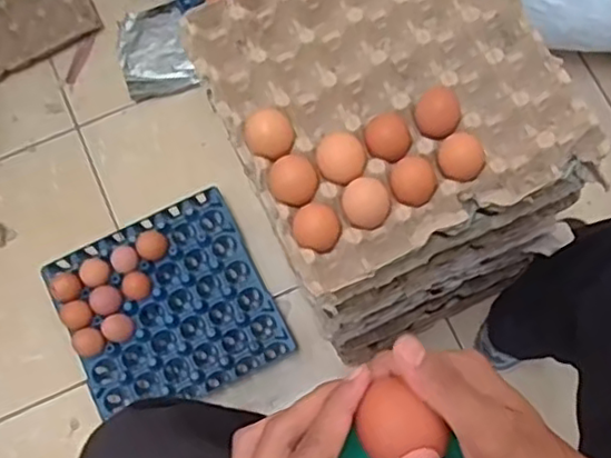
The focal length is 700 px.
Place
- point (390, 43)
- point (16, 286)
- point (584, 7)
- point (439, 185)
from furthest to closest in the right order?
point (16, 286) → point (584, 7) → point (390, 43) → point (439, 185)

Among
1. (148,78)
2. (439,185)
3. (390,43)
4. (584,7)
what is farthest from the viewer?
(148,78)

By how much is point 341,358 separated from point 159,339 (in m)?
0.269

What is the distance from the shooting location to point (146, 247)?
3.552ft

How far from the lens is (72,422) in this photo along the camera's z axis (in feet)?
3.460

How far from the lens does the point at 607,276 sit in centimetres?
57.3

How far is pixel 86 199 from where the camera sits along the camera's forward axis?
1192 mm

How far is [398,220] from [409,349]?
30.2 centimetres

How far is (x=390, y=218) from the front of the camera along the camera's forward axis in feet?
2.039

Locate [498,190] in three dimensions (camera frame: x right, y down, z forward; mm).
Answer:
(173, -34, 617)

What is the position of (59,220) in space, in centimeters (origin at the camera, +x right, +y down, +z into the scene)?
(-39.3, -0.9, 118.2)

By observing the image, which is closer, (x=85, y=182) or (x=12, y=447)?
(x=12, y=447)

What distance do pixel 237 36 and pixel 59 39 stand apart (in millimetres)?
691

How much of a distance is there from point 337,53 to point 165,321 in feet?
1.729

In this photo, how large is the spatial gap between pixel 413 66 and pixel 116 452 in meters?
0.437

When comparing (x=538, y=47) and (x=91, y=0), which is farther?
(x=91, y=0)

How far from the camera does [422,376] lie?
1.017 feet

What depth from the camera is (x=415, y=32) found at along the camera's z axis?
676mm

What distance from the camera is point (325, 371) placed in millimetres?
1059

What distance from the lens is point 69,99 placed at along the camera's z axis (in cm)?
125.6

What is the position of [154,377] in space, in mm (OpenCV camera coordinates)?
(-220, 220, 1032)

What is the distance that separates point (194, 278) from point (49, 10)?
0.545m

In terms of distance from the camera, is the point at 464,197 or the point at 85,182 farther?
the point at 85,182
